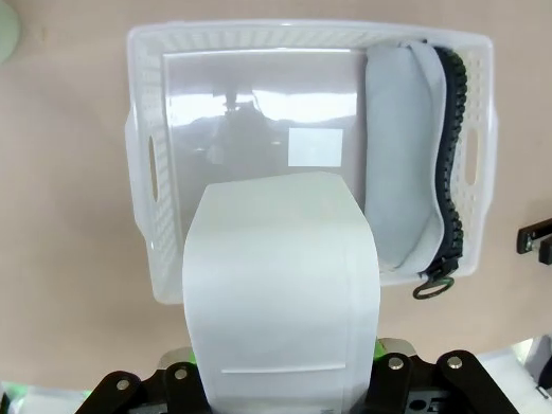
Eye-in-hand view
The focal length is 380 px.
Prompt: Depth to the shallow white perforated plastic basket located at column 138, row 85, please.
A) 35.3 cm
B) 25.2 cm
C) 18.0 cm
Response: B

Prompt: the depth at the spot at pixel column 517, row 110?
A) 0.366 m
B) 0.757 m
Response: A

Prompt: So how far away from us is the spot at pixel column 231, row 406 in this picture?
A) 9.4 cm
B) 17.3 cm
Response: A

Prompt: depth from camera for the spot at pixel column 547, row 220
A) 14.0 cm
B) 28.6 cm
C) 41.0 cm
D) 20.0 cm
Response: C

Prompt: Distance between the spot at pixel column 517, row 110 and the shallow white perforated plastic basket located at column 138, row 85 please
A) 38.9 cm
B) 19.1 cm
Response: A

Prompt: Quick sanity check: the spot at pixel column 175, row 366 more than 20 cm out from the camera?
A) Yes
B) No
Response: B

